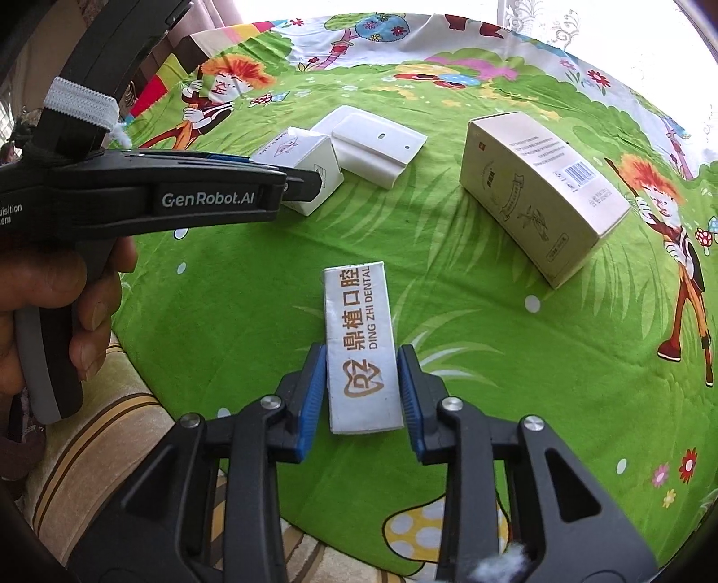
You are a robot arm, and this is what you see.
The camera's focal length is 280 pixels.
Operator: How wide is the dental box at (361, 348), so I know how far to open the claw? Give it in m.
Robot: 0.029 meters.
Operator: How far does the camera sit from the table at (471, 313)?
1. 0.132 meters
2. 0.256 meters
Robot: 1.
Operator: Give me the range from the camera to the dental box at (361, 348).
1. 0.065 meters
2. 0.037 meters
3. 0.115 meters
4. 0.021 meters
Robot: 3.
